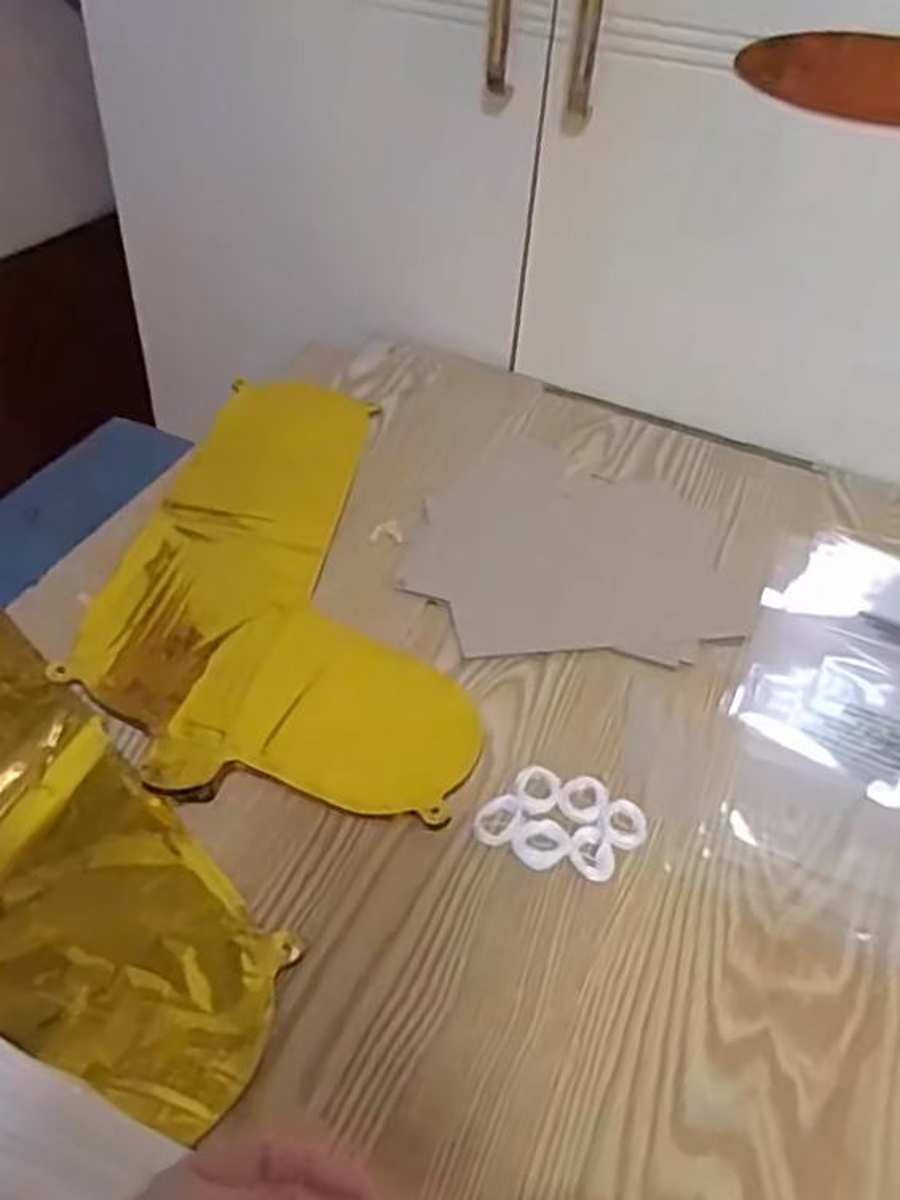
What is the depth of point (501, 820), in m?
0.469
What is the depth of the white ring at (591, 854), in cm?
46.0
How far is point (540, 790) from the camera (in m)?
0.483
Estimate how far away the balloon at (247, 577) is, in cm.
61.4
